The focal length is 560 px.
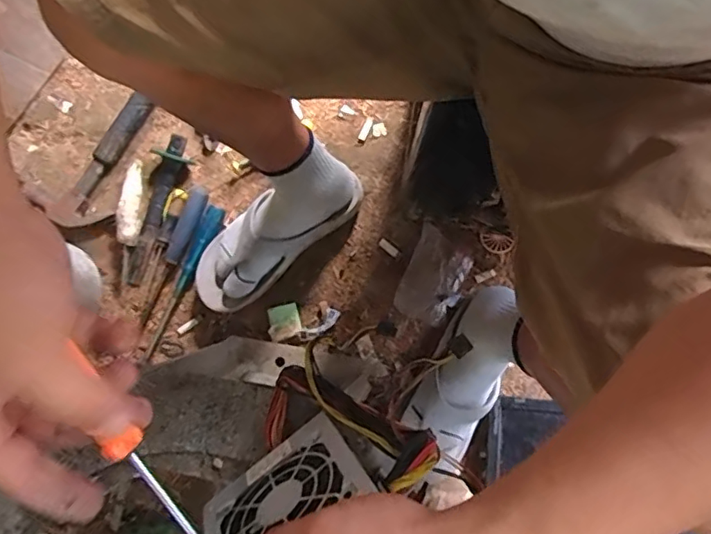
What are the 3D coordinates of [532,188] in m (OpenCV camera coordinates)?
(0.130, -0.058, 0.405)

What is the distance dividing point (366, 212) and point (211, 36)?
462mm

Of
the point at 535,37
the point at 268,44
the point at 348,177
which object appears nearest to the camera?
the point at 535,37

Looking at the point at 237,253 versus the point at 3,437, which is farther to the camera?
the point at 237,253

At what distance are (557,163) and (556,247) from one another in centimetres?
6.2

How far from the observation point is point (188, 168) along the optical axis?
0.842 m

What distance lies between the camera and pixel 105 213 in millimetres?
828

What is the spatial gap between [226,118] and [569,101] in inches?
11.90

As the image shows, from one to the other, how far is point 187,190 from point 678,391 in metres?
0.730

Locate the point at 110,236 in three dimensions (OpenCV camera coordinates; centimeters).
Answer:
(-35.9, -4.6, 81.8)

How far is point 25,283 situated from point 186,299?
24.35 inches

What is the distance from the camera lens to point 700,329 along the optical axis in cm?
25.6

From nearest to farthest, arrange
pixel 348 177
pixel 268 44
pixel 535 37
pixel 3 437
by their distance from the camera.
pixel 3 437 < pixel 535 37 < pixel 268 44 < pixel 348 177

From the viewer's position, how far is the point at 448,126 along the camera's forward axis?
22.26 inches

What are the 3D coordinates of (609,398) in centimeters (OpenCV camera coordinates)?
(12.0, 6.2, 26.4)

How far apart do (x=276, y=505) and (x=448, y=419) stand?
40.0 cm

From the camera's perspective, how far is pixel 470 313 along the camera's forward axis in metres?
0.707

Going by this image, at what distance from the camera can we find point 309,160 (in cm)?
67.1

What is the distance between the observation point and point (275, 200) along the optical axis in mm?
743

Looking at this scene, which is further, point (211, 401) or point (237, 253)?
point (237, 253)

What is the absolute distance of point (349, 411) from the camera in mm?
420

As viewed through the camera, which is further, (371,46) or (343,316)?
(343,316)

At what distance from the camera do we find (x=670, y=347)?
0.260 metres
